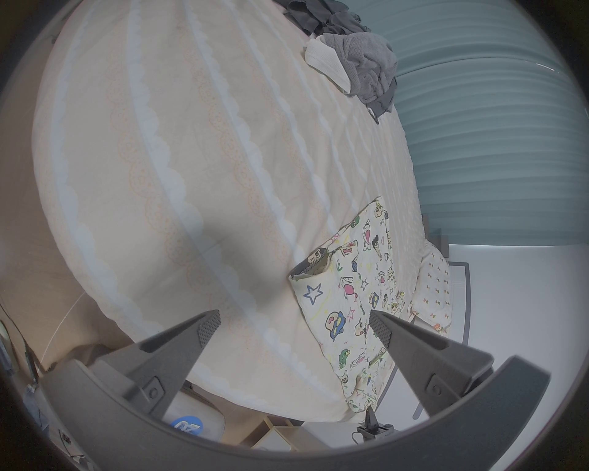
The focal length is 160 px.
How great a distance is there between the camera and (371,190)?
327 millimetres

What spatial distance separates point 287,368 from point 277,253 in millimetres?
153

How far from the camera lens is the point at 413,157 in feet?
3.558

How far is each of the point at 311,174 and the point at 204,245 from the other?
5.99 inches

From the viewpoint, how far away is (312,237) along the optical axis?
19.5 cm

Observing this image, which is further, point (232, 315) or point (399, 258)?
point (399, 258)

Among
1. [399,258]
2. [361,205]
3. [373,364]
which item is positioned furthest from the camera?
[399,258]

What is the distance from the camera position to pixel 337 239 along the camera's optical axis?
22.2 cm

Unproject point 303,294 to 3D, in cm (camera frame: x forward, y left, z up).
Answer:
(16.2, -1.1, -6.2)

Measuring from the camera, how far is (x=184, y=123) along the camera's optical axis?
9.6 cm

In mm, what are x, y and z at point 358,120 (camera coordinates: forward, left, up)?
(313, -156, 275)

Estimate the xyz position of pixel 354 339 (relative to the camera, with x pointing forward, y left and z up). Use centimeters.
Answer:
(25.3, -11.3, -19.4)

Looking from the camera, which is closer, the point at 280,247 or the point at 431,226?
the point at 280,247

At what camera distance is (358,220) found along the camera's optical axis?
0.263 metres

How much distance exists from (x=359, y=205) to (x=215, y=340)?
0.297m

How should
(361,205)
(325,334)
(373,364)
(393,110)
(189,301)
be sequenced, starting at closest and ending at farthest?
1. (189,301)
2. (325,334)
3. (361,205)
4. (373,364)
5. (393,110)

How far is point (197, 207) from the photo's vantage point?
0.358ft

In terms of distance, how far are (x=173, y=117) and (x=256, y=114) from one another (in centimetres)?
8.3

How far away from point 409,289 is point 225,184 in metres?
0.986

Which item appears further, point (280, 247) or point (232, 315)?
point (280, 247)

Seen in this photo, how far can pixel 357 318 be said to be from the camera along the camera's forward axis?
0.833 ft

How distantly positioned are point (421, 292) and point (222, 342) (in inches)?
45.71

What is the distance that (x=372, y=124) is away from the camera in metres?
0.387
